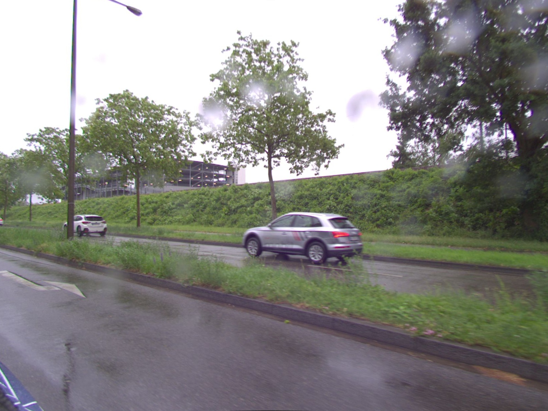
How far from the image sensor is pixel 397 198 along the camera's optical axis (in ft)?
93.2

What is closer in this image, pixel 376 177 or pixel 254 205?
pixel 376 177

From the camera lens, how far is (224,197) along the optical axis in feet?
148

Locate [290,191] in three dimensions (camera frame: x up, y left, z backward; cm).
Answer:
(149, -186, -3734)

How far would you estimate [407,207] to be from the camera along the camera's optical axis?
2723 centimetres

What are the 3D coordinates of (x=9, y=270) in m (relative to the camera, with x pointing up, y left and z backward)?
(-1.72, 7.19, -9.25)

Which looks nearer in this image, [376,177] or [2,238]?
[2,238]

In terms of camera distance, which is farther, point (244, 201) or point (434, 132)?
point (244, 201)

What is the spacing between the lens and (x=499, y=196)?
2306 centimetres

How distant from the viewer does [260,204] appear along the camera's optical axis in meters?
37.2

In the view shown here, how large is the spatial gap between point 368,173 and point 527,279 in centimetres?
2809

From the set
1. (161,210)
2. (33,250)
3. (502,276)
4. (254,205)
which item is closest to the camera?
(502,276)

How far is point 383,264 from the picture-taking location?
11.2 metres

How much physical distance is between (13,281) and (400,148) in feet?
191

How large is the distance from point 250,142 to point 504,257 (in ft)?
42.3

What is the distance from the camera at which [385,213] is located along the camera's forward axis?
2664cm

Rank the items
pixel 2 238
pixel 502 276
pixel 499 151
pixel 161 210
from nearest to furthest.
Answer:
pixel 502 276, pixel 2 238, pixel 499 151, pixel 161 210

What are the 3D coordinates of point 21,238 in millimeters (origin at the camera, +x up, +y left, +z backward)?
(-1478, 11831, -15940)

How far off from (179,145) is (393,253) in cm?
2166

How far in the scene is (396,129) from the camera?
20.1m

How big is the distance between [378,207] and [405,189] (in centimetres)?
303

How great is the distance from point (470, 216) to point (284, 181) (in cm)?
2501

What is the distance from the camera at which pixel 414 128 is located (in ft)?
68.9
